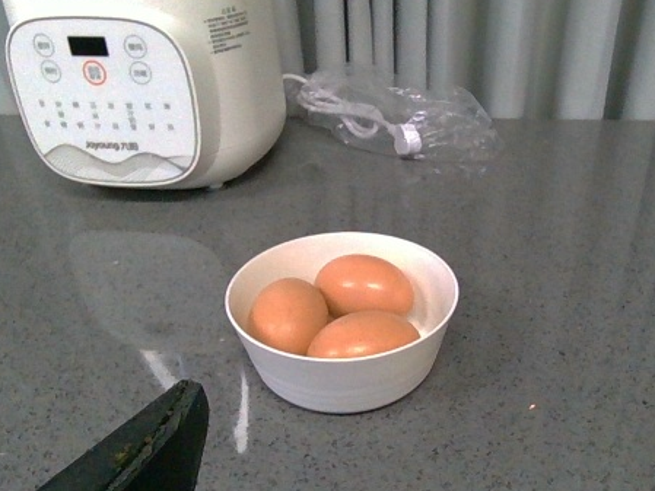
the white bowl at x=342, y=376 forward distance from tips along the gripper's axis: 12.4 cm
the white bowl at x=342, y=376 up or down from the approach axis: down
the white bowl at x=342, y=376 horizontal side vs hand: left
